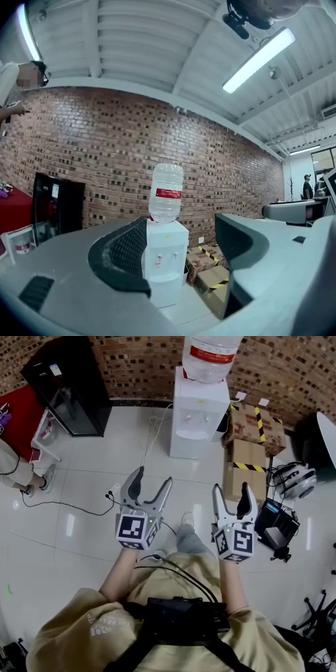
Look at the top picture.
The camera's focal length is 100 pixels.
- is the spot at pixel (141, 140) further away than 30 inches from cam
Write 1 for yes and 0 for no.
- 1
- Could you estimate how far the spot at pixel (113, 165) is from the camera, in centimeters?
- That's 111.7 centimeters.
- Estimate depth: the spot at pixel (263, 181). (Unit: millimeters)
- 1983 millimeters from the camera.
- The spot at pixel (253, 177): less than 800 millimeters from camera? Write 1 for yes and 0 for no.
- 0
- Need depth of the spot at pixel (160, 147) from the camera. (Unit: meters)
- The depth is 1.311 meters.
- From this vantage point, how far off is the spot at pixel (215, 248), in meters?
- It's roughly 1.071 meters from the lens.
